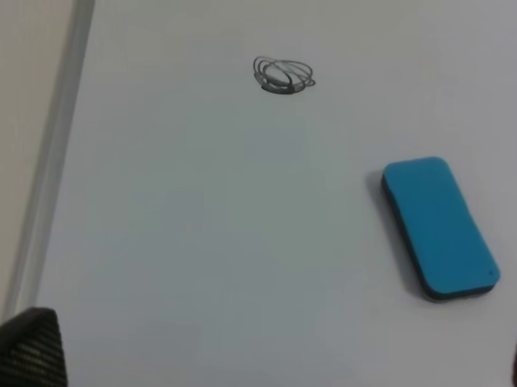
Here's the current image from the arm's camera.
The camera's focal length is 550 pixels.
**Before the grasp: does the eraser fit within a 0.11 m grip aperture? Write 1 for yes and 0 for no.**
1

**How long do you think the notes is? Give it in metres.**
0.064 m

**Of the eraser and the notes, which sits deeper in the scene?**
the notes

